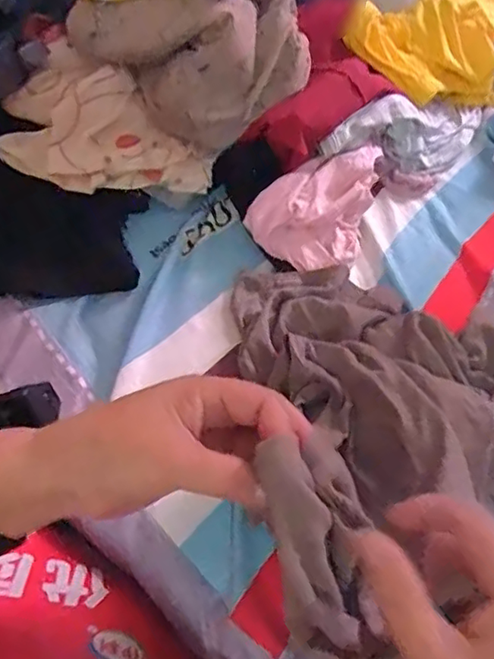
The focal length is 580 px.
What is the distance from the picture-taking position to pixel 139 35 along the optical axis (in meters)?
0.479

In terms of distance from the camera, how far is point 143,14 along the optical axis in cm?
47.5

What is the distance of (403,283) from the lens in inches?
19.94

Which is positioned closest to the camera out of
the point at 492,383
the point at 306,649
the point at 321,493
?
the point at 321,493

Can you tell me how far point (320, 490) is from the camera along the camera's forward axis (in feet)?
0.893

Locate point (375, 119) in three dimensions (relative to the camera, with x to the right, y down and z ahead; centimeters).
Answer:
(11.6, -18.8, 51.8)

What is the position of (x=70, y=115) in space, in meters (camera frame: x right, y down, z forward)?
(-0.148, -0.180, 0.500)

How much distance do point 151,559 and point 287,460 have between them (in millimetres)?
164

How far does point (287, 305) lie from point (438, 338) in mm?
118

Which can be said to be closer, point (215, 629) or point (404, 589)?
point (404, 589)

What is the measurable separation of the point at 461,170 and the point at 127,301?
1.198ft

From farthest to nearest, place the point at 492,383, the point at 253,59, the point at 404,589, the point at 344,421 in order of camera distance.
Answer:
the point at 253,59
the point at 492,383
the point at 344,421
the point at 404,589

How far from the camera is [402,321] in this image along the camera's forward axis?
1.470 ft

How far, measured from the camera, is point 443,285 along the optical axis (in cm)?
50.9

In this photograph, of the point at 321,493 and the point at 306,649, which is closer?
the point at 321,493

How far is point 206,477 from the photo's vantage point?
263 mm

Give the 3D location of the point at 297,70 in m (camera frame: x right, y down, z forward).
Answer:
(0.044, -0.222, 0.500)

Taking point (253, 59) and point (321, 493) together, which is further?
point (253, 59)

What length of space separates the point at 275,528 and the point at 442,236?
1.221 ft

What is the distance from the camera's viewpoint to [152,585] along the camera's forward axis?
0.375m

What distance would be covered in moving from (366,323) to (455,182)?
9.22 inches

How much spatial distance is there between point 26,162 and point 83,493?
0.337 metres

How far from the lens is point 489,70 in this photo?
604 millimetres
